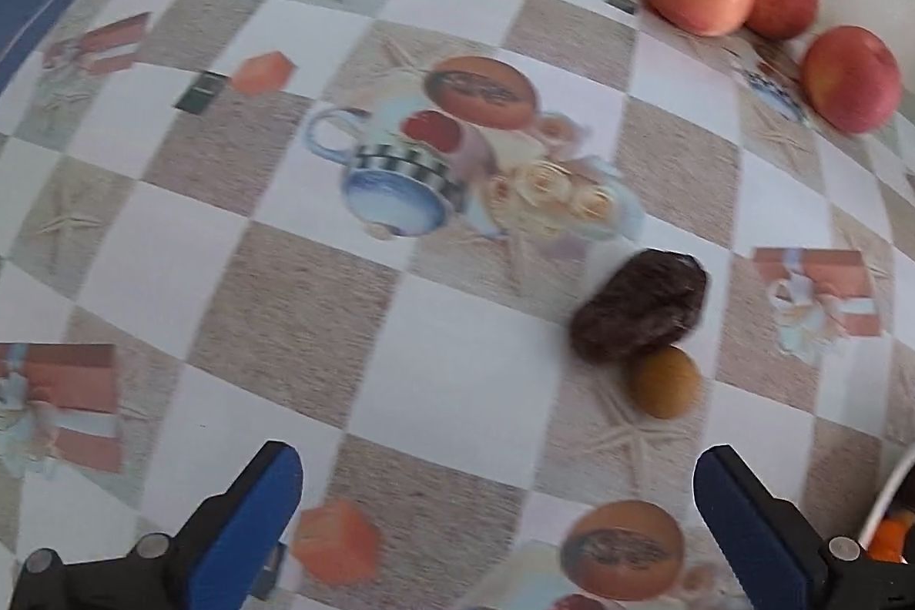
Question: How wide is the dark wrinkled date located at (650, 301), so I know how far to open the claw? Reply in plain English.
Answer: The width of the dark wrinkled date located at (650, 301) is 3.2 cm.

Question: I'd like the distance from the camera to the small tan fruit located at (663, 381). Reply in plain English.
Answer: As far as I can tell, the small tan fruit located at (663, 381) is 15.5 cm from the camera.

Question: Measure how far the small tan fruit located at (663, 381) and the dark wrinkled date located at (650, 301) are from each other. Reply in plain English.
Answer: The straight-line distance between the small tan fruit located at (663, 381) and the dark wrinkled date located at (650, 301) is 2.8 cm.

